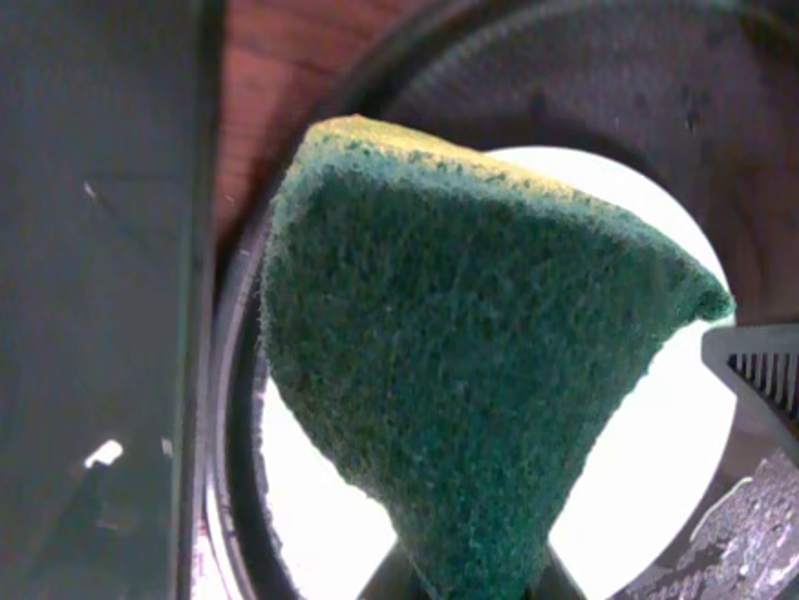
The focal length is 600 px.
how far is the round tray at (x=734, y=97) in front of gripper along the direction its pointing
The round tray at (x=734, y=97) is 18.7 cm ahead.
Which way to the round tray at (x=734, y=97) from the tool tip, left or right?
The round tray at (x=734, y=97)? right.
Does the robot need to move its hand up or down, as its camera sees things, to point at the green sponge at (x=478, y=299)?
It's up.
